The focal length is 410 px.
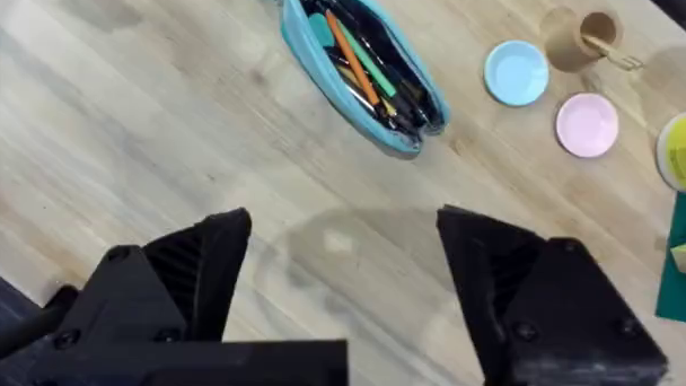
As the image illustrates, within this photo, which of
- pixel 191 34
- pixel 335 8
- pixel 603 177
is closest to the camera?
pixel 335 8

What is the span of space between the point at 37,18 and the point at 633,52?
2.385ft

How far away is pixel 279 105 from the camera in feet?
1.625

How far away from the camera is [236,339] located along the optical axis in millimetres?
494

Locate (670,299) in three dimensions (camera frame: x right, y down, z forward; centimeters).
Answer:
(41.7, 13.6, 52.7)

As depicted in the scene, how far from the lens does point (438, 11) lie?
0.508m

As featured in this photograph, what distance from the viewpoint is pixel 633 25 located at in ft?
1.722

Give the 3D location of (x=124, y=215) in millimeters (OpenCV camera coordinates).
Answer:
(-256, 26, 483)

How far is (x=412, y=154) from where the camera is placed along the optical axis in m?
0.505

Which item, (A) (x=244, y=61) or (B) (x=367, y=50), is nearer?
(B) (x=367, y=50)

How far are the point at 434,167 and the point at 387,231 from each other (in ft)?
0.323

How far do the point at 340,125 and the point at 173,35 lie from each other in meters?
0.225

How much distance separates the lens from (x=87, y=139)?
480mm

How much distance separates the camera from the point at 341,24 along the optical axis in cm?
45.7

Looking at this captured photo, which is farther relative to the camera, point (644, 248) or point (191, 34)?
point (644, 248)

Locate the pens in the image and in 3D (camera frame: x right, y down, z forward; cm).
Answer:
[359,53], at (1.8, -15.7, 46.2)

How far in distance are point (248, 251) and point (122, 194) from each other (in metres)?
0.162

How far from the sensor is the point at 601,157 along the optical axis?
1.712 feet
